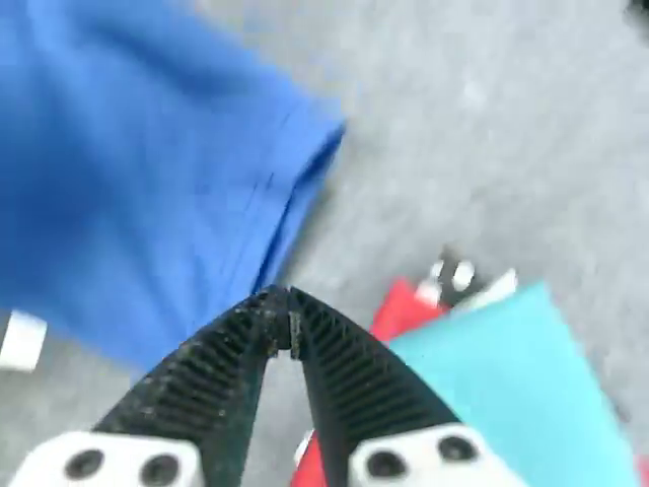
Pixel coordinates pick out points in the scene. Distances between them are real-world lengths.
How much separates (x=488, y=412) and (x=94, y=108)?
0.761ft

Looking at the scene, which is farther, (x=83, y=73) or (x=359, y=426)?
(x=83, y=73)

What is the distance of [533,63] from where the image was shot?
0.269 m

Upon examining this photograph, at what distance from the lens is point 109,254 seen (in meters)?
0.221

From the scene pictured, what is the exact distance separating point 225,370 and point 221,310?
5.48 inches

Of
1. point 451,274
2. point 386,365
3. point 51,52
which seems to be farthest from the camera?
point 451,274

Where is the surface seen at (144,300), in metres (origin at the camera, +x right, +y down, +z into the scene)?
(-0.085, 0.031, 0.225)

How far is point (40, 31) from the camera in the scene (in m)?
0.209

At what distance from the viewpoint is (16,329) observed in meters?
0.214

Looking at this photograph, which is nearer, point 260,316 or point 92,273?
point 260,316

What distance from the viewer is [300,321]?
0.119 meters

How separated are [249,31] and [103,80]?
74 mm

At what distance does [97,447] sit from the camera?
0.075 meters

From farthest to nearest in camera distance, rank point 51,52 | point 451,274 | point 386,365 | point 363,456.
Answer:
point 451,274 > point 51,52 > point 386,365 > point 363,456

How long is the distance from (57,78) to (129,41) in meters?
0.037

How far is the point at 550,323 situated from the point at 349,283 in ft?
0.335

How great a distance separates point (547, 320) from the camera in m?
0.231

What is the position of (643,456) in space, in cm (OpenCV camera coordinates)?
(21.5, 14.5, 30.2)

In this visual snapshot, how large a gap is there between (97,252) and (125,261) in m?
0.013

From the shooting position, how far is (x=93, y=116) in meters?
0.217

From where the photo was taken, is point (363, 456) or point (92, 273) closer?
point (363, 456)

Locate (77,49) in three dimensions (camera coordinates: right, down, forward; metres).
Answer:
(-0.111, -0.087, 0.213)

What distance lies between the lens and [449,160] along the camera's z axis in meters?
0.260
